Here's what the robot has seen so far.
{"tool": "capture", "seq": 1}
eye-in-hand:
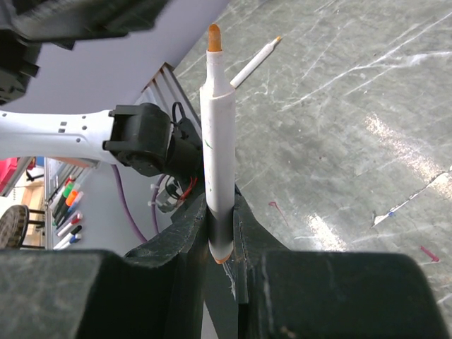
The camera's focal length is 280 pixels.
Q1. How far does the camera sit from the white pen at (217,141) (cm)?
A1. 10.4

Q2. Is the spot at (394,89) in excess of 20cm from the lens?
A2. Yes

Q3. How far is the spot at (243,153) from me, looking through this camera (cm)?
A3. 41.9

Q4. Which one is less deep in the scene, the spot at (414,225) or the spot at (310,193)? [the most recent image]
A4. spot at (414,225)

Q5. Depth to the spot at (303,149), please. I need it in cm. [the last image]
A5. 35.7

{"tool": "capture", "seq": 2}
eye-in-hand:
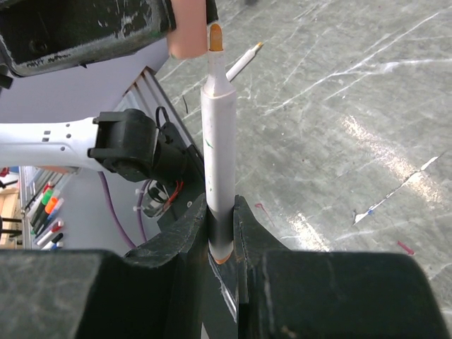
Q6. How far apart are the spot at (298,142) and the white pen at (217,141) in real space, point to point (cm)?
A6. 27.9

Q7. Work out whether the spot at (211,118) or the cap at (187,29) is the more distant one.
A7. spot at (211,118)

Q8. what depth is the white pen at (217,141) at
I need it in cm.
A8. 10.4

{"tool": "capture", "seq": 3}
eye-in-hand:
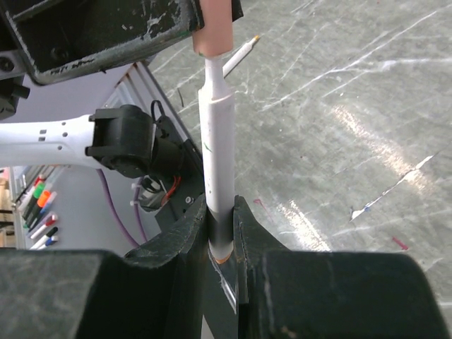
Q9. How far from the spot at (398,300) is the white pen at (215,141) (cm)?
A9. 8.2

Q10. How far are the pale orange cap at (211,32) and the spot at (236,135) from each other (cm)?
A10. 34.9

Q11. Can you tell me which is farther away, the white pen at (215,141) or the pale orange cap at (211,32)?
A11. white pen

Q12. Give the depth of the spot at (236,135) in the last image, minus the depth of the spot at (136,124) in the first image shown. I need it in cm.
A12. 7.0

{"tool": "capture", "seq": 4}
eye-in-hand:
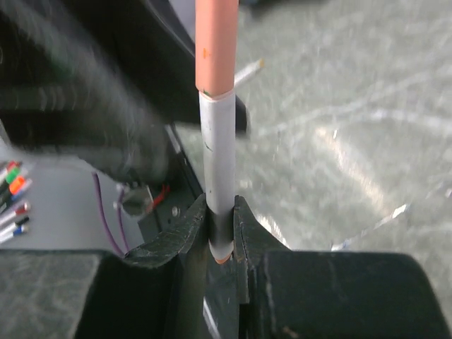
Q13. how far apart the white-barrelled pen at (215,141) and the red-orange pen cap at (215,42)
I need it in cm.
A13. 3.5

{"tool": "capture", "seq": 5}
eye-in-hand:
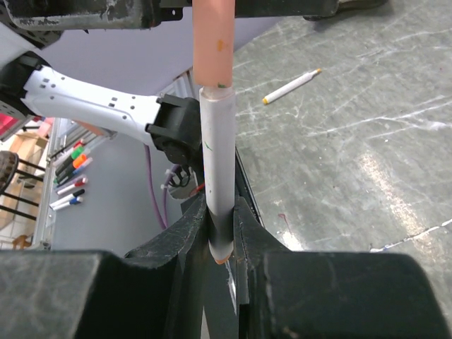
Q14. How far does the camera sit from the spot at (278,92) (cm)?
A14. 50.2

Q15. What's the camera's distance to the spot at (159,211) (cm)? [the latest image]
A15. 52.3

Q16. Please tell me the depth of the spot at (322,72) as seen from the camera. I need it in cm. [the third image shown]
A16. 37.3

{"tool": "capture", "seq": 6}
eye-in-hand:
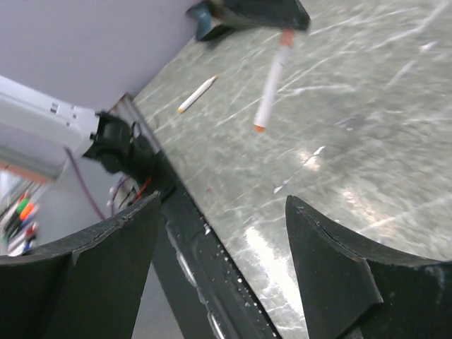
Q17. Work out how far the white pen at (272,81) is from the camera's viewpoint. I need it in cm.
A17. 29.1

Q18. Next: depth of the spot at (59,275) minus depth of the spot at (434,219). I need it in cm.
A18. -24.4

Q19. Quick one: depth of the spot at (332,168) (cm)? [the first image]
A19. 32.6

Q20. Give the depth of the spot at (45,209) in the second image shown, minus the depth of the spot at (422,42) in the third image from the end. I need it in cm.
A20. 33.2

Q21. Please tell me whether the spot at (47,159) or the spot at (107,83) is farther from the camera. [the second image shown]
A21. spot at (107,83)

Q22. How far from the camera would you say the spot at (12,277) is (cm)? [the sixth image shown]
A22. 5.1

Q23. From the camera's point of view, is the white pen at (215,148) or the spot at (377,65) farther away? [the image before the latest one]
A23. spot at (377,65)

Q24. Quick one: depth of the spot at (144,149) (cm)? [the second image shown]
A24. 36.4

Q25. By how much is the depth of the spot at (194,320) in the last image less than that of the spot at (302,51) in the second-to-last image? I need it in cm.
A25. 13.6

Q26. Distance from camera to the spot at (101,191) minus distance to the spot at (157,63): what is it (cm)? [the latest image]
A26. -12.2

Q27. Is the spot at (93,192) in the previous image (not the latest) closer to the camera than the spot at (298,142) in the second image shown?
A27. No

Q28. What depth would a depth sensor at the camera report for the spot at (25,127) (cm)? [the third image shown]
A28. 35.5

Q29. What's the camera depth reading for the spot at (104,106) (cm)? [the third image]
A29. 65.6

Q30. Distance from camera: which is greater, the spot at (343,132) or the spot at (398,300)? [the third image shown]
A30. spot at (343,132)

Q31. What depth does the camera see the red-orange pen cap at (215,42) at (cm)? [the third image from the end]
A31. 8.2

